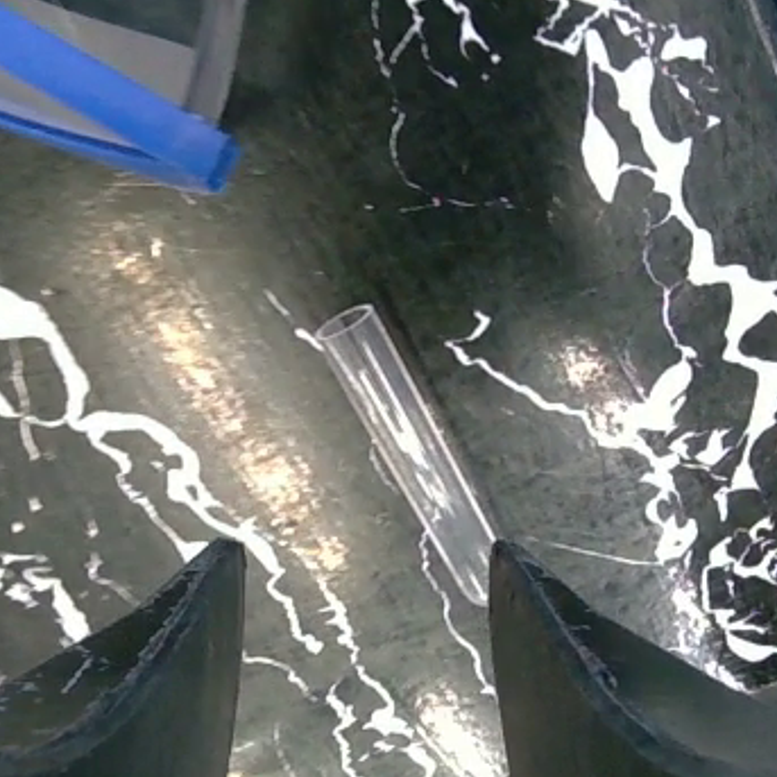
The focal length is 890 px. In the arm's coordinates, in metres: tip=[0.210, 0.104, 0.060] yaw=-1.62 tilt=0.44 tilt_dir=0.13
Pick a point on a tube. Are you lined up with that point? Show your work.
Tube: pixel (359, 345)
Going straight down, the gripper lands at: (392, 441)
Offset right in the image ≈ -0.007 m
Offset up in the image ≈ 0.022 m
Image right, in the arm's axes = (cos(yaw), sin(yaw)) = (cos(-1.62), sin(-1.62)) = (-0.049, -0.999)
Image up, in the arm's axes = (-sin(yaw), cos(yaw)) = (0.999, -0.049)
Move = offset right × image right + offset up × image up = -0.007 × (-0.049, -0.999) + 0.022 × (0.999, -0.049) = (0.022, 0.006) m
Target = tip + move = (0.210, 0.104) + (0.022, 0.006) = (0.232, 0.110) m
Length of the move = √(0.022² + 0.006²) = 0.023 m
Lined up (within 0.02 m)? 0.023 ≥ 0.02, so no
